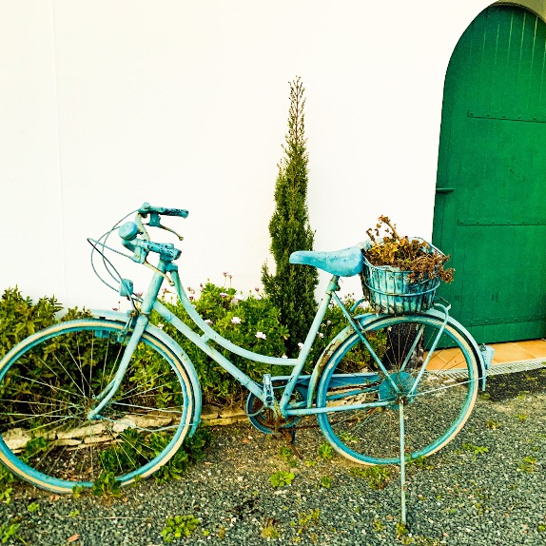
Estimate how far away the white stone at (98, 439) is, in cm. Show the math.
Edge pixels: (83, 442), (113, 438)
Real size: about 17.7 cm
Size in the image = sqrt((113 - 83)^2 + (442 - 438)^2) = 30 px
Focal length: about 570 px
Distance = focal length * real size / size in the image = 570 * 17.7 / 30 = 336.3 cm
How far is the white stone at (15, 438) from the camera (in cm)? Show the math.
Edge pixels: (3, 437), (31, 437)
Real size: about 16.0 cm
Size in the image = 31 - 3 = 28 px
Distance = focal length * real size / size in the image = 570 * 16.0 / 28 = 325.7 cm
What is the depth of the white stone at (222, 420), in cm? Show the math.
Edge pixels: (201, 421), (243, 417)
Real size: about 26.9 cm
Size in the image = sqrt((243 - 201)^2 + (421 - 417)^2) = 42 px
Distance = focal length * real size / size in the image = 570 * 26.9 / 42 = 365.1 cm
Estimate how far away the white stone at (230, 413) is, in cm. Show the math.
Edge pixels: (220, 414), (244, 412)
Real size: about 15.9 cm
Size in the image = sqrt((244 - 220)^2 + (414 - 412)^2) = 24 px
Distance = focal length * real size / size in the image = 570 * 15.9 / 24 = 377.6 cm
